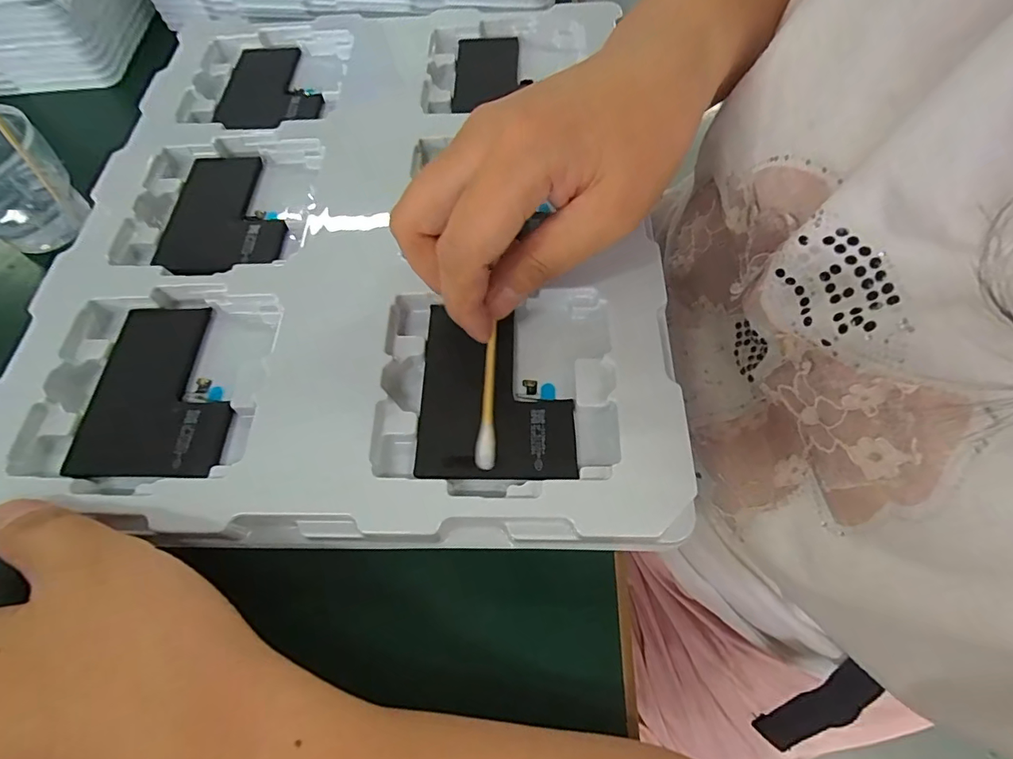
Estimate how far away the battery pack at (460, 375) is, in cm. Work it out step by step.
Edges: (511, 314), (510, 480)
Physical span ≈ 6.7 cm
Apparent span = √((511 - 510)² + (480 - 314)²) = 166 px
Focal length ≈ 480 px
Depth = focal length · physical span / apparent span = 480 · 6.7 / 166 = 19.4 cm
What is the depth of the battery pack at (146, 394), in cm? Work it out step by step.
Edges: (82, 415), (233, 415)
Physical span ≈ 6.4 cm
Apparent span = 233 - 82 = 151 px
Depth = focal length · physical span / apparent span = 480 · 6.4 / 151 = 20.3 cm
